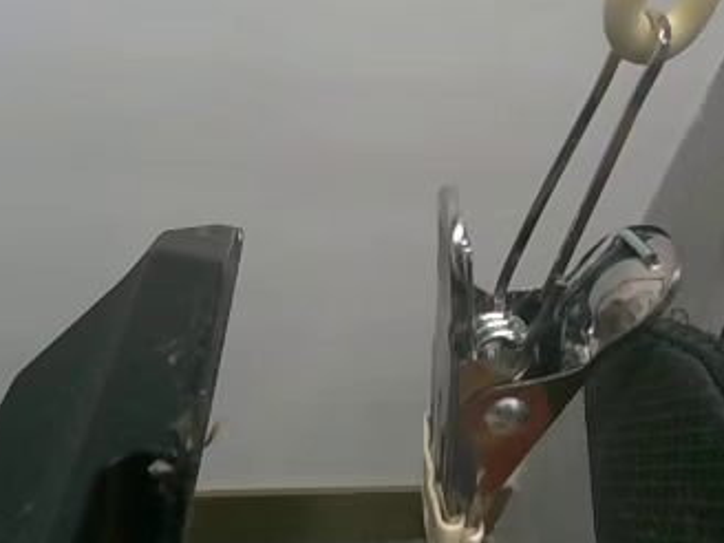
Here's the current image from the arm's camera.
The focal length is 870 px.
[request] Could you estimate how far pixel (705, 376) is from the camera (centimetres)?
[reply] 8.0 cm
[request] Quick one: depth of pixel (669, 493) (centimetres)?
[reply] 8.0 cm
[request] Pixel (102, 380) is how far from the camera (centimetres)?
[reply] 6.9 cm
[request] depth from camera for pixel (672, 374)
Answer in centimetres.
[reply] 8.4 cm
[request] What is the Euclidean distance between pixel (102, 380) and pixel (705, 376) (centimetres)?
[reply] 5.3 cm
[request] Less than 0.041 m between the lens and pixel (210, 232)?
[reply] No
